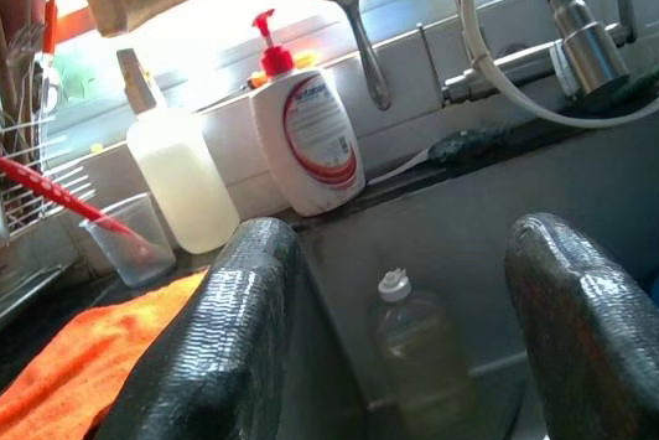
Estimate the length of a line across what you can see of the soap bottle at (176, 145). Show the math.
Actual span ≈ 6.7 cm
Edge pixels: (138, 164), (201, 133)
Span in the image = √((201 - 138)² + (164 - 133)²) = 70 px
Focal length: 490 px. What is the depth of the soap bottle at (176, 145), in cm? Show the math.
Distance = focal length · actual span / span in the image = 490 · 6.7 / 70 = 46.9 cm
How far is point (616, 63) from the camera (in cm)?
24.7
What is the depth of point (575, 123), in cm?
43.6
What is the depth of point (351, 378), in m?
0.51
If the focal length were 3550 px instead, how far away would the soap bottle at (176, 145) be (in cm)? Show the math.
Distance = focal length · actual span / span in the image = 3550 · 6.7 / 70 = 339.8 cm
